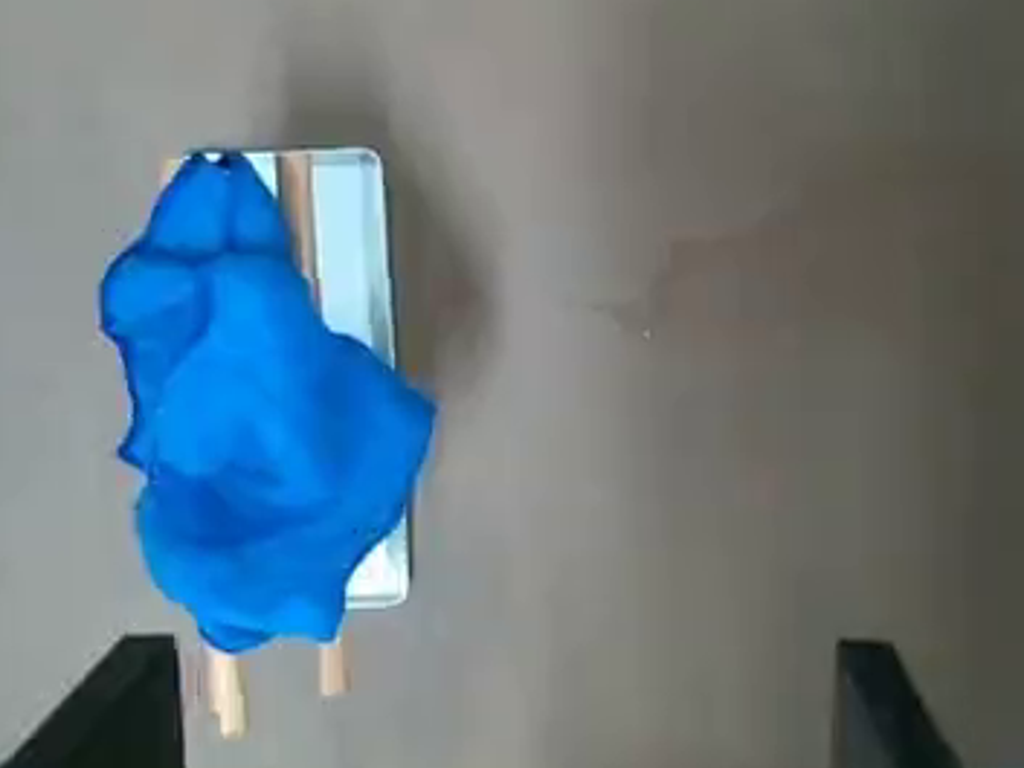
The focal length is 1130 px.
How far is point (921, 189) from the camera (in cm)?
59.1
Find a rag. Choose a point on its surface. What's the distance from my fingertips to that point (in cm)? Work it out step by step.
Where the fingertips would meet: pixel (514, 659), depth ≈ 15.6 cm
Rag: pixel (253, 410), depth ≈ 42.5 cm
Forward = object depth − fingertip depth = 42.5 − 15.6 = 26.9 cm
Right of the fingertips ≈ -11.2 cm
Down from the fingertips ≈ -0.7 cm
Distance = √(forward² + right² + down²) = √(26.9² + (-11.2)² + (-0.7)²) = 29.1 cm
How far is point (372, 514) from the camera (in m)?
0.456
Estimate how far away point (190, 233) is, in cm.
41.9
